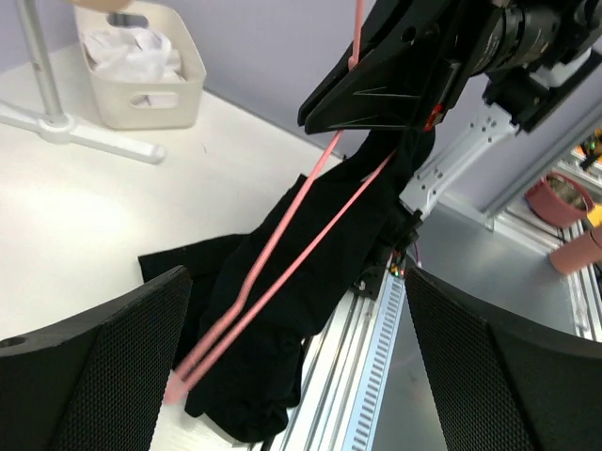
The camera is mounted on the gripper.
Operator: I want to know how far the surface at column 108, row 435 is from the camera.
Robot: about 8.6cm
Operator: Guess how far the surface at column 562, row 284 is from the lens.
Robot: about 82.7cm
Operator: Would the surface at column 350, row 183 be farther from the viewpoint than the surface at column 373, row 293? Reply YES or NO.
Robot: NO
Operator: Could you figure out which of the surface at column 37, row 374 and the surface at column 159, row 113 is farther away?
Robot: the surface at column 159, row 113
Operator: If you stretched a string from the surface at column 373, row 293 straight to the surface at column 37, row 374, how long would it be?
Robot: about 60.3cm
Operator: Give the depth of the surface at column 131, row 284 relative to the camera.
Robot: about 52.6cm
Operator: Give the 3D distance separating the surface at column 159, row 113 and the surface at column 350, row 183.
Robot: about 47.4cm
